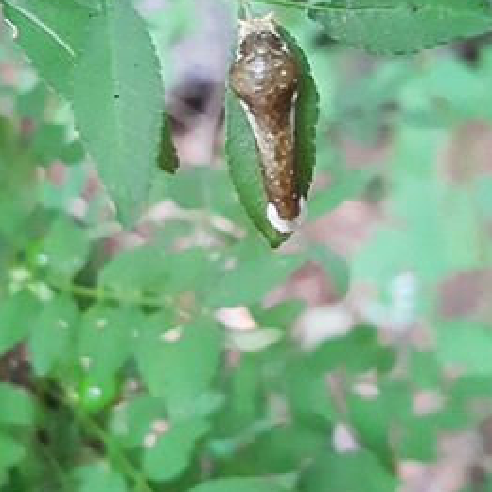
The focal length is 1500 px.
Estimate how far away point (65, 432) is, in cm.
33.9
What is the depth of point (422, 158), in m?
0.424
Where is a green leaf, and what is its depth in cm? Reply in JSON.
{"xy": [120, 105], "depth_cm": 22.0}
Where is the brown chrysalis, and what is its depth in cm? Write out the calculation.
Pixel: (271, 114)
Opposite edges: (256, 17), (288, 233)
Apparent size = √((288 − 256)² + (233 − 17)²) = 218 px
Physical size ≈ 3.4 cm
Depth = focal length × physical size / apparent size = 1500 × 3.4 / 218 = 23.4 cm
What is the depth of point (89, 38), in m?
0.224
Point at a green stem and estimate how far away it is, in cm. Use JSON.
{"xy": [131, 477], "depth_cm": 31.6}
